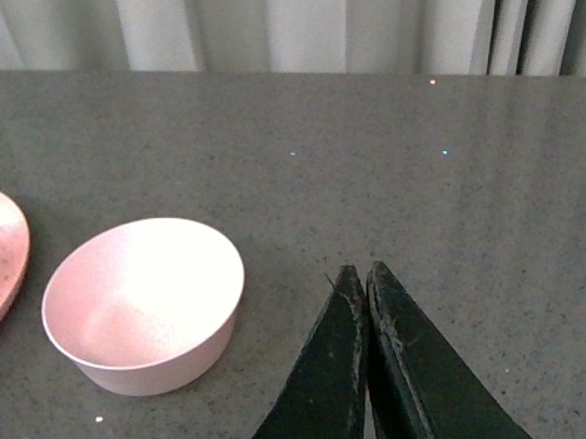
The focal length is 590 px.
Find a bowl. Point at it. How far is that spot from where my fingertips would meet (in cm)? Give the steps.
Where the fingertips would meet: pixel (362, 280), depth ≈ 10.0 cm
Bowl: pixel (140, 304), depth ≈ 39.7 cm
Forward = object depth - fingertip depth = 39.7 - 10.0 = 29.7 cm
Right of the fingertips ≈ -12.7 cm
Down from the fingertips ≈ 8.3 cm
Distance = sqrt(forward^2 + right^2 + down^2) = sqrt(29.7^2 + (-12.7)^2 + 8.3^2) = 33.4 cm
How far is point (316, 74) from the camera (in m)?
0.710
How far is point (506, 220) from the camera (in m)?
0.476
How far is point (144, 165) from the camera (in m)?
0.541
